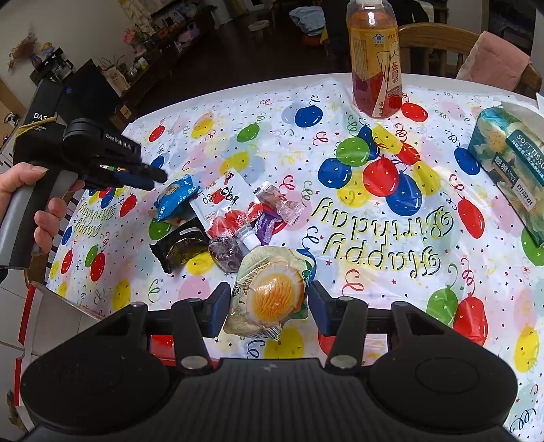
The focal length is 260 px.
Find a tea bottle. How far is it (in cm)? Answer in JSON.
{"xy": [374, 57], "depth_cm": 23.7}
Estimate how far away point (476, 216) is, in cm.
21.0
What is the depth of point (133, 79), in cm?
210.3
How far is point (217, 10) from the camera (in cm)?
307.4
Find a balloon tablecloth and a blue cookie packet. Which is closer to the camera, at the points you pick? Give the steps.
Balloon tablecloth: pixel (390, 272), depth: about 22.0 cm
Blue cookie packet: pixel (175, 201), depth: about 29.9 cm
Depths: 22.0 < 29.9
Answer: balloon tablecloth
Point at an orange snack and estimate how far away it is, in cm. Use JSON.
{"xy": [272, 295], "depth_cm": 13.0}
